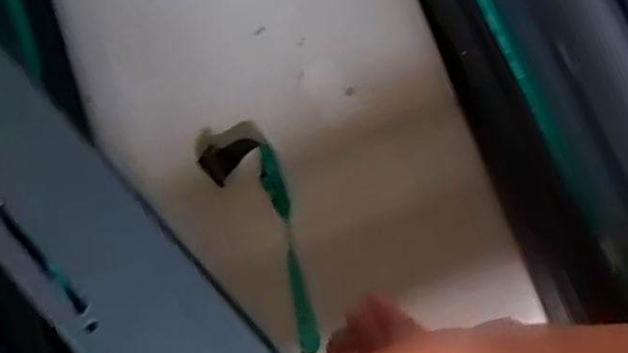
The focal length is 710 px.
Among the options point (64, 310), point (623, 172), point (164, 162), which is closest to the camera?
point (64, 310)

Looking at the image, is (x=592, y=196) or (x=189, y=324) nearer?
(x=189, y=324)

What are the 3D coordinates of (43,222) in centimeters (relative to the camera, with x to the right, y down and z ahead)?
(-13.4, 2.3, 34.6)

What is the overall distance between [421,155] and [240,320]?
1.924 ft

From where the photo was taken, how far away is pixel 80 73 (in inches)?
36.15

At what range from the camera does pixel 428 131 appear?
910 millimetres

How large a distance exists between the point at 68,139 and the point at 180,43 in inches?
22.26

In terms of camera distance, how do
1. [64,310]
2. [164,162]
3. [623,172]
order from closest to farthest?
[64,310]
[623,172]
[164,162]

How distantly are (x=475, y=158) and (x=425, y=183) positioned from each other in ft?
0.235

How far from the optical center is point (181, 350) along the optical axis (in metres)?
0.340

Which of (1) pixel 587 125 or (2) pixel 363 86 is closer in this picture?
(1) pixel 587 125

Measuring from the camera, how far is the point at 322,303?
856 mm

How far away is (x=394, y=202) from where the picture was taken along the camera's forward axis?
0.881m

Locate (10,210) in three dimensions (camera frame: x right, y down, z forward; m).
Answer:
(-0.150, 0.017, 0.345)

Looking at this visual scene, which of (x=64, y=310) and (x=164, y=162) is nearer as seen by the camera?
(x=64, y=310)

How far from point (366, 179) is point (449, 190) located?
0.335ft

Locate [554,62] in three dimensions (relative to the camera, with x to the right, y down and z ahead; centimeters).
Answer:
(22.1, -10.5, 65.4)

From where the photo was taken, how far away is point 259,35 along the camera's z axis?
2.995 feet

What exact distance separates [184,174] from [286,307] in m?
0.202

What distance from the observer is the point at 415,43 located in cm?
91.6

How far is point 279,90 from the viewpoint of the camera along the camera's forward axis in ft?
2.952

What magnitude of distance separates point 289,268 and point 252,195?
100mm

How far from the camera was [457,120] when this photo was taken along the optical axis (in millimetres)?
909
